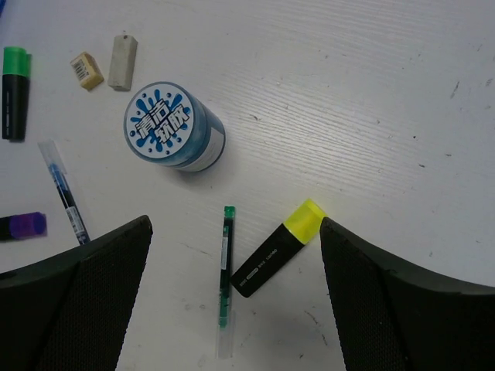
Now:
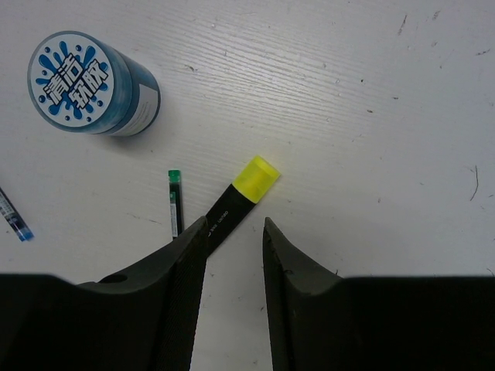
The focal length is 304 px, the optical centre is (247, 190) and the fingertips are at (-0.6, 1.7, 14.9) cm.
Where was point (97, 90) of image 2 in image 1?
[178, 129]
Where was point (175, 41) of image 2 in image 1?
[244, 94]
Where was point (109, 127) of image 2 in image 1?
[182, 160]
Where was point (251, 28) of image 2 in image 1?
[312, 87]
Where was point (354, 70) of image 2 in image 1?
[407, 127]
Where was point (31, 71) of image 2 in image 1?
[128, 111]
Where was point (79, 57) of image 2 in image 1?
[168, 102]
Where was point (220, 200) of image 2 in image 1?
[269, 238]
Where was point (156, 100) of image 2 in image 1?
[222, 142]
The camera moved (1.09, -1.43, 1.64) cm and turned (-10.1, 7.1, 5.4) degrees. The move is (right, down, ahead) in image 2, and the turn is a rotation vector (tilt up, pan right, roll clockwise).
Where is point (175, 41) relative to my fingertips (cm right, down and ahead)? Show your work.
Match in image 1: (244, 94)
Lens distortion: small
Corrected for the turn = (244, 94) rotated by (10.1, -7.1, -5.4) degrees = (192, 32)
Disparity in x = 192 − 175 = 17 px
Pixels from centre = 192 − 247 = -55 px
Depth = (focal length × move right − pixels from centre × move ahead) ÷ disparity = (304 × 1.09 − (-55) × 1.64) ÷ 17 = (331.36 − (-90.2)) ÷ 17 = 421.56 ÷ 17 = 24.8 cm
Right of the camera = (x − centre x) × depth ÷ focal length = (175 − 247) × 24.8 ÷ 304 = -5.9 cm
Down from the camera = (y − centre y) × depth ÷ focal length = (41 − 190) × 24.8 ÷ 304 = -12.2 cm
Offset = (right, down, depth) − fingertips = (-5.9, -12.2, 24.8) − (-0.6, 1.7, 14.9) = (-5.3, -13.9, 9.9) cm
Between the fingers? no
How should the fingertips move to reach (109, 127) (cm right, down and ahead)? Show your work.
Match in image 1: (182, 160)
Lens distortion: small
Corrected for the turn = (182, 160) rotated by (10.1, -7.1, -5.4) degrees = (133, 111)
Disparity in x = 133 − 109 = 24 px
Pixels from centre = 133 − 247 = -114 px
Depth = (focal length × move right − pixels from centre × move ahead) ÷ disparity = (304 × 1.09 − (-114) × 1.64) ÷ 24 = (331.36 − (-186.96)) ÷ 24 = 518.32 ÷ 24 = 21.6 cm
Right of the camera = (x − centre x) × depth ÷ focal length = (109 − 247) × 21.6 ÷ 304 = -9.8 cm
Down from the camera = (y − centre y) × depth ÷ focal length = (127 − 190) × 21.6 ÷ 304 = -4.5 cm
Offset = (right, down, depth) − fingertips = (-9.8, -4.5, 21.6) − (-0.6, 1.7, 14.9) = (-9.2, -6.2, 6.7) cm
Between the fingers? no
